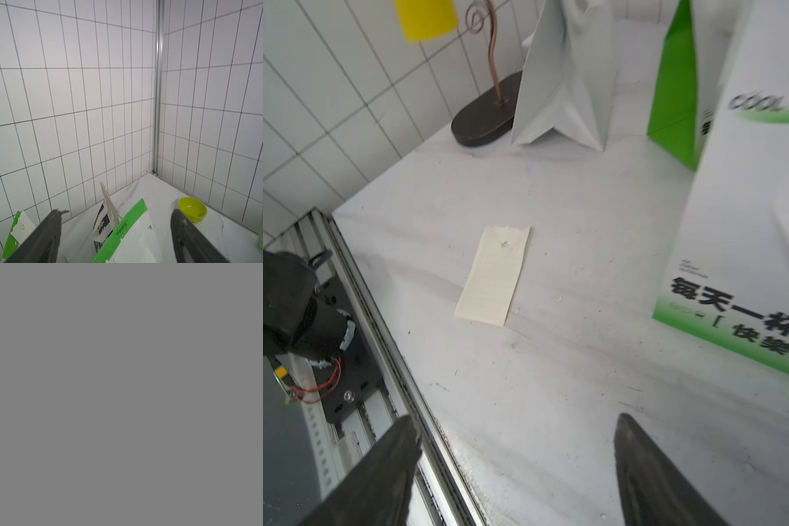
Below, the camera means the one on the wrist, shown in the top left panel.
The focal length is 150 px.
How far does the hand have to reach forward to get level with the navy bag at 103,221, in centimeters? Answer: 23.9
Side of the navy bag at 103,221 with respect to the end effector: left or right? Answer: left
